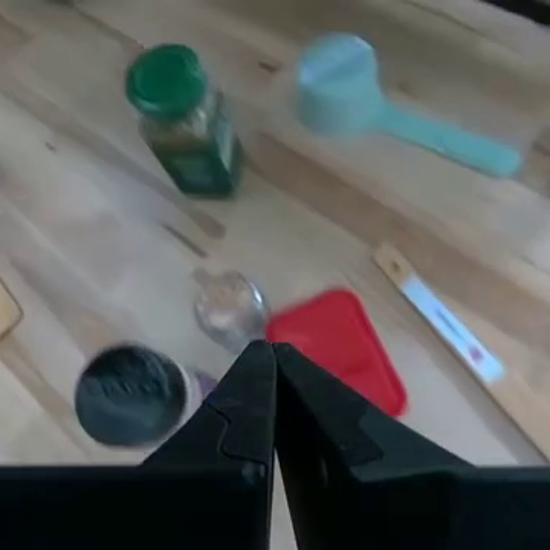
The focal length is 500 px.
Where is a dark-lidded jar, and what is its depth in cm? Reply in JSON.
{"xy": [129, 393], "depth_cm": 20.9}
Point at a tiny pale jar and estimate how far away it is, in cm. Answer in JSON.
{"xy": [228, 306], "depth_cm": 26.7}
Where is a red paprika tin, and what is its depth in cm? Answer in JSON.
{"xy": [341, 344], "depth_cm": 22.5}
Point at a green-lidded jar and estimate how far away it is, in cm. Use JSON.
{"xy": [184, 100], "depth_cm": 26.7}
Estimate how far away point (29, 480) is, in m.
0.034
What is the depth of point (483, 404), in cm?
27.5
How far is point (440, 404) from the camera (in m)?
0.280
